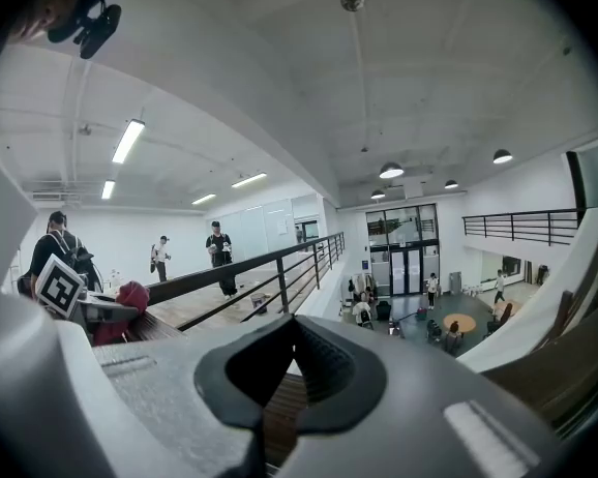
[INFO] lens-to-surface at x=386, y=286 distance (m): 6.93
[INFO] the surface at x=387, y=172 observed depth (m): 2.79
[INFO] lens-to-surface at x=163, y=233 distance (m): 4.67
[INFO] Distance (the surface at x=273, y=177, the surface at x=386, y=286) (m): 7.04
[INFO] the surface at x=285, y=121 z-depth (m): 1.65
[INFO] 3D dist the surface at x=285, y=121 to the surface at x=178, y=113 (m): 2.16
